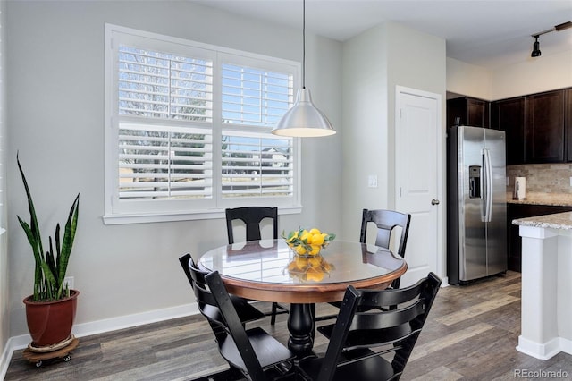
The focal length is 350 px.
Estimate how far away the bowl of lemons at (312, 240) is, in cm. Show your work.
Opposite edges: (282, 237), (335, 237)
Physical size ≈ 29.6 cm
Apparent size = 335 - 282 = 53 px
Distance = focal length * physical size / apparent size = 350 * 29.6 / 53 = 195.5 cm
